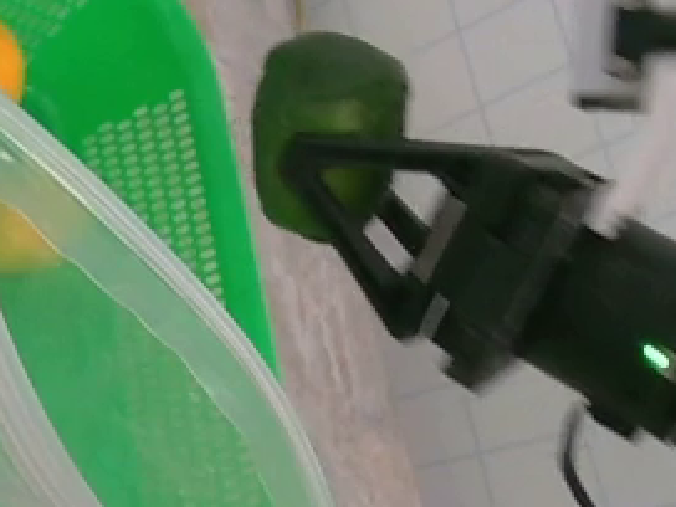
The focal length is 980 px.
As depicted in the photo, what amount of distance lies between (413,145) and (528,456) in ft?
1.835

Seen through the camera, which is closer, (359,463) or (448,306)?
(448,306)

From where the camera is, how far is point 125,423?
49.9 cm

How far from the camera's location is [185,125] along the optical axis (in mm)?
538

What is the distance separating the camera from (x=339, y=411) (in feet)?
2.377

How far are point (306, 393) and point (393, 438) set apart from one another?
0.115 m

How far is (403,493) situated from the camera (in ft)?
2.508

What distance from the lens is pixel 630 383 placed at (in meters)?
0.301

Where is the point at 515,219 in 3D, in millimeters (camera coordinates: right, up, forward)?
(51, 9, 293)

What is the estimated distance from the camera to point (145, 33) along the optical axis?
0.540 m

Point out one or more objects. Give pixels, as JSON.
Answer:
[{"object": "zipper", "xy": [31, 428]}]

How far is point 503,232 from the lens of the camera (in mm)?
296

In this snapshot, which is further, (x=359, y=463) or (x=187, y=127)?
(x=359, y=463)

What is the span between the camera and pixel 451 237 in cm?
30.2

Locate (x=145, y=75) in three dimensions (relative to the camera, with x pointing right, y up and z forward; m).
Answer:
(-0.109, 0.099, 0.549)

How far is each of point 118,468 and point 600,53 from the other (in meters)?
0.319

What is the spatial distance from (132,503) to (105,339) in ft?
0.289

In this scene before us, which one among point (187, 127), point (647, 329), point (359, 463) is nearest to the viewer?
point (647, 329)
